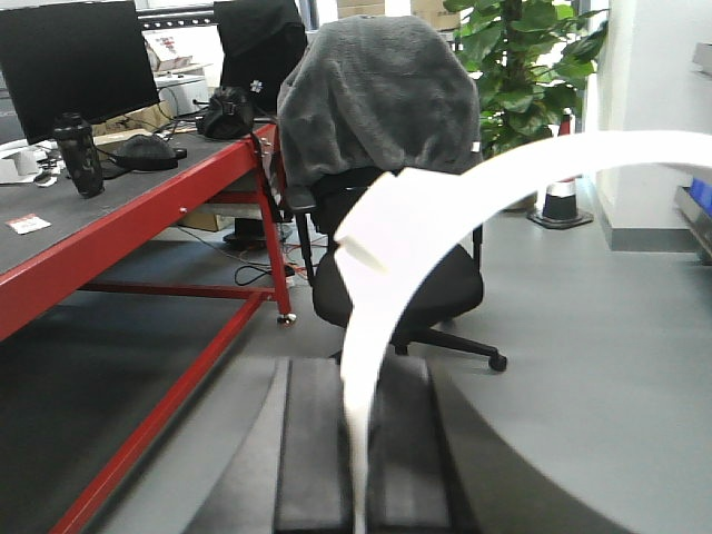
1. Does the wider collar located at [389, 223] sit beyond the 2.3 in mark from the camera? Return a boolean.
true
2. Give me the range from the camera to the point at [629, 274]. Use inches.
87.5 in
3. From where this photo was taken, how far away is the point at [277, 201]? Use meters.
2.014 m
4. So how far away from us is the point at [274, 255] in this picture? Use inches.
81.7 in
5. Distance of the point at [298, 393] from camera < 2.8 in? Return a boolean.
false
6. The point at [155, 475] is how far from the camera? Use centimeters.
153.9 cm
